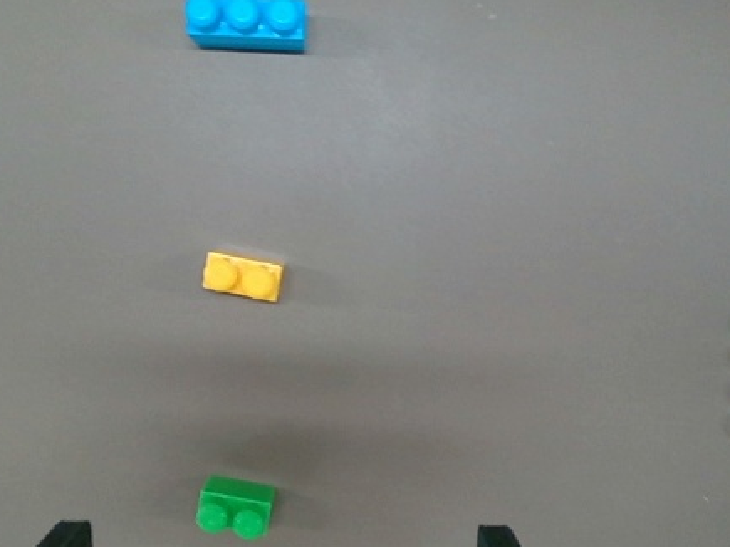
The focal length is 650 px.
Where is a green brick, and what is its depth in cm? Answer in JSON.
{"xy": [237, 507], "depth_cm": 56.8}
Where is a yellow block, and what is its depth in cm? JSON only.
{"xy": [244, 276], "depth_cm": 53.8}
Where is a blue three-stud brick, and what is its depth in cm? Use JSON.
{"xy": [245, 22], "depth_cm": 51.6}
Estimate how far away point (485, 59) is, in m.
0.56
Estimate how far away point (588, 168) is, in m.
0.57
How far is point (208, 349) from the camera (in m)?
0.59
